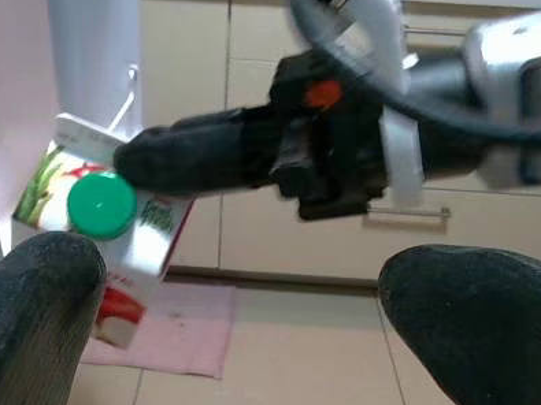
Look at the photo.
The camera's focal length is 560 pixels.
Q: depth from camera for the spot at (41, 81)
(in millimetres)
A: around 409 millimetres
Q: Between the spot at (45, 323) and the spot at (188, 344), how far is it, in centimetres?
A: around 104.5 centimetres
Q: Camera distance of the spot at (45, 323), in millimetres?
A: around 71 millimetres
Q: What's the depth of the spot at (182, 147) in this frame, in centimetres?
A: around 20.9 centimetres
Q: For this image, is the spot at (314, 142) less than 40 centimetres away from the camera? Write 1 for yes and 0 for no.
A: 1
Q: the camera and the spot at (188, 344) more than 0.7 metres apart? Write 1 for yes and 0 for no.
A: 1
